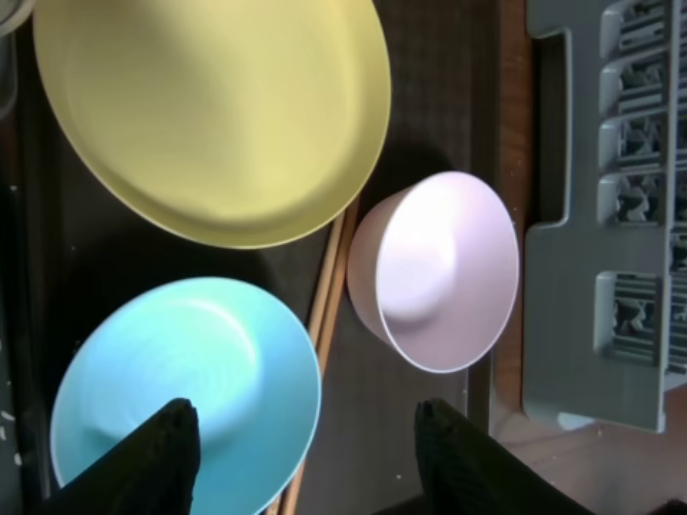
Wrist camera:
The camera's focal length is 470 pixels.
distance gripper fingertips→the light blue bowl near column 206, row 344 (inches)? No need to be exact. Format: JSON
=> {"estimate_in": 6}
